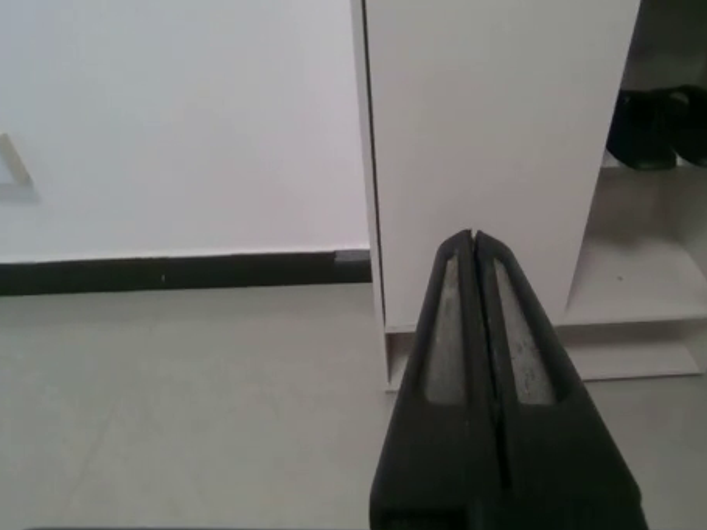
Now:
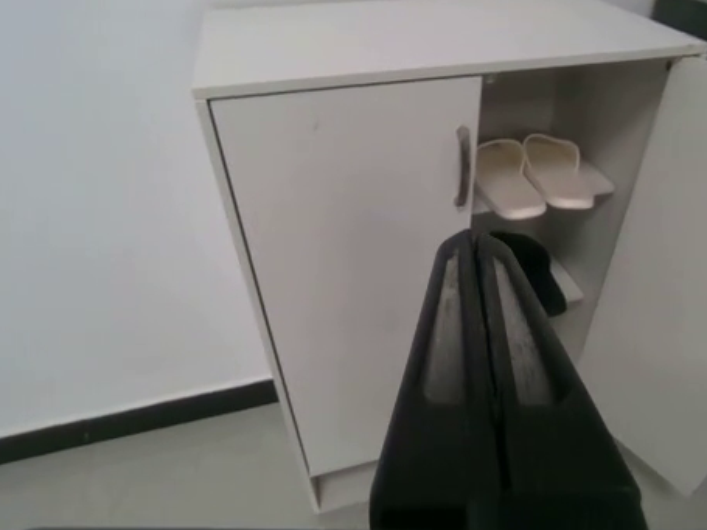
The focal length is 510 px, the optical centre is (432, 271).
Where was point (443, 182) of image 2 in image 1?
out of view
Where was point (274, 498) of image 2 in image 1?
[346, 371]
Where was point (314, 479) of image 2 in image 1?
[389, 338]
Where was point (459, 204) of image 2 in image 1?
out of view
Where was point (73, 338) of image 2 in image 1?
[165, 152]
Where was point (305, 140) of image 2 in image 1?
out of view
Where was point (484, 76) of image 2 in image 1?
out of view
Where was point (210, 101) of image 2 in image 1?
out of view
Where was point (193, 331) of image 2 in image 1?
[285, 169]
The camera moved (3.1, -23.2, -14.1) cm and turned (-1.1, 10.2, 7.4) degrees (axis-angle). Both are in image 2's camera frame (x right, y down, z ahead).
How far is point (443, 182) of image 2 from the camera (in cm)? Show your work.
Match in image 1: out of view, so can't triangulate
Depth by eye ≈ 50.3 cm
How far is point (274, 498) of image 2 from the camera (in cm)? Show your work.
Match in image 1: (346, 371)
Lens distortion: small
Without the rotation = (346, 371) rotated by (1.1, -10.2, -7.4) degrees = (263, 382)
Parallax in y = 382 - 498 = -116 px
Pixels from centre = 382 - 271 = 111 px
Depth = (focal length * move down - pixels from centre * move ahead) / parallax = (510 * (-23.2) - 111 * (-14.1)) / (-116) = (-11832 - (-1565.1)) / (-116) = -10266.9 / (-116) = 88.5 cm
